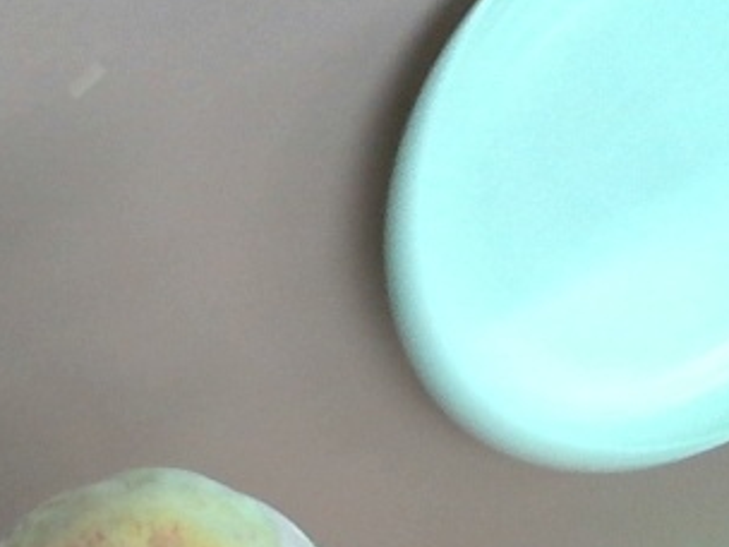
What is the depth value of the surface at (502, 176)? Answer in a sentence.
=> The depth of the surface at (502, 176) is 355mm.
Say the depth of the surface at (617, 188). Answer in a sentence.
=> The surface at (617, 188) appears at a camera distance of 372mm.
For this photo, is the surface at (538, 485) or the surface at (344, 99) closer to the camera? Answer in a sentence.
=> The nearer to the camera, of the surface at (538, 485) and the surface at (344, 99), is the surface at (344, 99).
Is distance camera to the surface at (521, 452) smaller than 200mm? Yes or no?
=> No.
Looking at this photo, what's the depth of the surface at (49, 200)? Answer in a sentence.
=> From the look of it, the surface at (49, 200) is 315mm from the camera.
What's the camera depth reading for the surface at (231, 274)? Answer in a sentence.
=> From the look of it, the surface at (231, 274) is 344mm from the camera.
